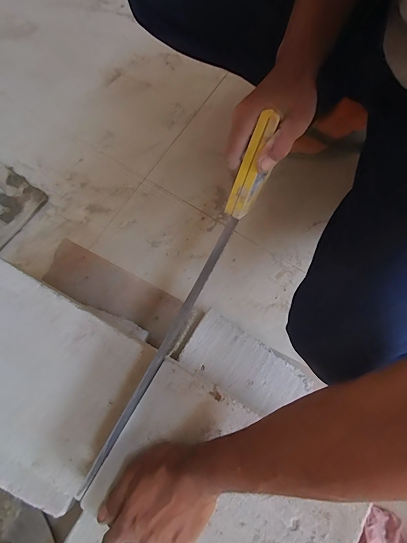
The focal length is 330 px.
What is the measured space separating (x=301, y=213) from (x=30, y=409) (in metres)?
0.550

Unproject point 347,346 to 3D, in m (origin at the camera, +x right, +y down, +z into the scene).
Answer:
(0.135, 0.070, 0.309)

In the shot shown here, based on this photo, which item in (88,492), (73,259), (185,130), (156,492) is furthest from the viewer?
(185,130)

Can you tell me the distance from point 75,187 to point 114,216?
0.108 m

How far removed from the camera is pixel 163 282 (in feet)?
2.031

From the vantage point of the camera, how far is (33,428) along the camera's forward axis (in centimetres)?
42.0

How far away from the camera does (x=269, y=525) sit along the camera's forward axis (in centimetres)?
38.2

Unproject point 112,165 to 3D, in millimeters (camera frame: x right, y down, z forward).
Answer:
(-192, -223, 693)

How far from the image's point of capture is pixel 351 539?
374 millimetres

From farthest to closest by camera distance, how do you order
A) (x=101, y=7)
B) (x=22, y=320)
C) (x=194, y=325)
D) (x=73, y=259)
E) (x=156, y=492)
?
(x=101, y=7)
(x=73, y=259)
(x=194, y=325)
(x=22, y=320)
(x=156, y=492)

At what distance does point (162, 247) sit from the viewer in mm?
641

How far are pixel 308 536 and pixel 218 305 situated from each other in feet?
1.138

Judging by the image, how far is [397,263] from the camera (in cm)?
31.0

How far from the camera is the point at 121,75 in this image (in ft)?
2.460

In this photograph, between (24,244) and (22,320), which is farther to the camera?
(24,244)

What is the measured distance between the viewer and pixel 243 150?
0.372 m

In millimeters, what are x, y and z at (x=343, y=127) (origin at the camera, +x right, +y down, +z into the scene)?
(256, -263, 603)

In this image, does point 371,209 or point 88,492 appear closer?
point 371,209

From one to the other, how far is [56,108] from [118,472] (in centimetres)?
73.1

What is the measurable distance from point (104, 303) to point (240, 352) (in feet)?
0.865

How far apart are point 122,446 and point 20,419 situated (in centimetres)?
13.8

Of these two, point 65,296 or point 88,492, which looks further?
point 65,296

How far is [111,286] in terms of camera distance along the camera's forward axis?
2.018 ft
